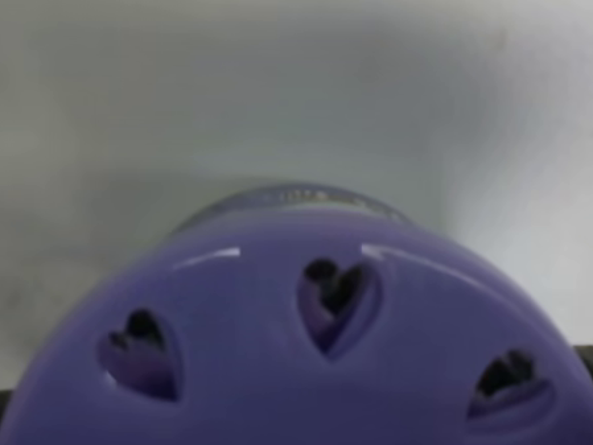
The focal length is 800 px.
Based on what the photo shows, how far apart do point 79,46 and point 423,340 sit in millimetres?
89

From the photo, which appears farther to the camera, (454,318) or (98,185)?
(98,185)

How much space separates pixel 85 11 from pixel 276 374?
0.281ft

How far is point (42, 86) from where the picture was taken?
0.144 m

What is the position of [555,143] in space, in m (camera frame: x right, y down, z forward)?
(0.048, -0.015, 0.153)

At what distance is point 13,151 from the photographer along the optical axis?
5.74 inches

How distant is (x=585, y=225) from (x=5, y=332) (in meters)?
0.113

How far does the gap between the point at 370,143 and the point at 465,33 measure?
0.084ft

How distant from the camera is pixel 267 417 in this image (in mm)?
85

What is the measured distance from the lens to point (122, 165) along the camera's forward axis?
14.8 cm

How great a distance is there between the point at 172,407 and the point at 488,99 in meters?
0.092

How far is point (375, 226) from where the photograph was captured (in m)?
0.085

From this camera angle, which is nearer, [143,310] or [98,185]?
[143,310]

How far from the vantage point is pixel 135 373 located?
0.281ft

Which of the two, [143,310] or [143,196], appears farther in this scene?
[143,196]

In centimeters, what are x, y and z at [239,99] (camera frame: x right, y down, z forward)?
(-1.0, -2.2, 14.7)

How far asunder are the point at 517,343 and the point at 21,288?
100 millimetres

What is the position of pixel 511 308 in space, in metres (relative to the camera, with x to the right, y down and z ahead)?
(0.023, 0.009, 0.086)

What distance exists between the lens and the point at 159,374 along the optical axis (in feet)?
0.280

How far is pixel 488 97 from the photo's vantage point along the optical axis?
5.91 inches

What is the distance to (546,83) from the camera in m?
0.150
